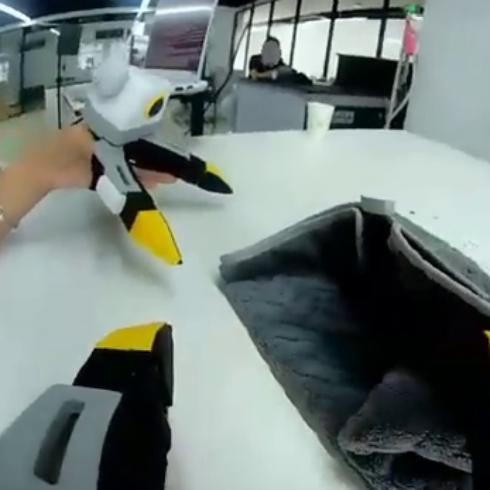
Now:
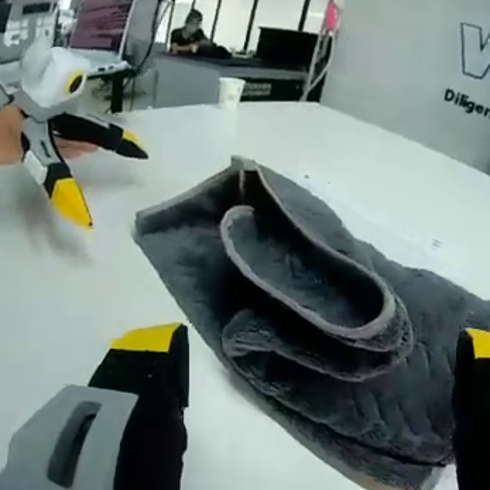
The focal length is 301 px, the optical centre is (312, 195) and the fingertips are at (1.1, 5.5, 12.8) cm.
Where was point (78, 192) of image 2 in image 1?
[164, 225]
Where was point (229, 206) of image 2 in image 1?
[339, 256]
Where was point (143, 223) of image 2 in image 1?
[229, 270]
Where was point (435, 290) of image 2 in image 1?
out of view
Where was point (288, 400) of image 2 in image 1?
out of view
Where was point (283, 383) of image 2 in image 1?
[408, 483]
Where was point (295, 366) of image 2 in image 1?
[438, 467]
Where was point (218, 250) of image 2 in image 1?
[323, 306]
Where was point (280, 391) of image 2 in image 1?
out of view
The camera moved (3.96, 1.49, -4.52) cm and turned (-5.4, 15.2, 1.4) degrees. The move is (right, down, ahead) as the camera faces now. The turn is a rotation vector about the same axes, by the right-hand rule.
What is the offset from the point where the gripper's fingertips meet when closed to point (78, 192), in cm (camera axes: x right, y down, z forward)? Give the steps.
Match in image 1: (164, 225)
Lens distortion: too large to triangulate
Depth: about 20.6 cm
Right of the camera: about -20.8 cm
Down from the camera: about -0.3 cm
From the fingertips = (right, down, depth) - fingertips = (-20.8, -0.3, 20.6) - (1.1, 5.5, 12.8) = (-21.9, -5.8, 7.8) cm
Would the fingertips close on that exact spot? no
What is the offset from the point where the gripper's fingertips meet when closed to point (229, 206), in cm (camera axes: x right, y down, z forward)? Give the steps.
Match in image 1: (339, 256)
Lens distortion: too large to triangulate
Depth: about 30.2 cm
Right of the camera: about -8.6 cm
Down from the camera: about 1.1 cm
From the fingertips = (right, down, depth) - fingertips = (-8.6, 1.1, 30.2) - (1.1, 5.5, 12.8) = (-9.7, -4.4, 17.4) cm
Would the fingertips close on that exact spot? no
